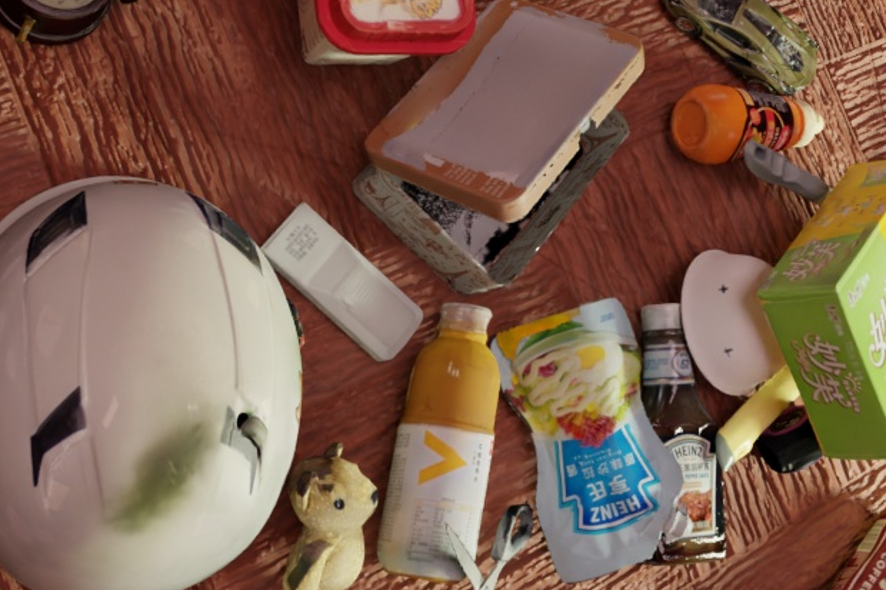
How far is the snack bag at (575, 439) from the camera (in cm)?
96.8
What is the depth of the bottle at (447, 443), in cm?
91.9
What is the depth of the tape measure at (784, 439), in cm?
105.2
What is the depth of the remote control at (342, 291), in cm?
93.6
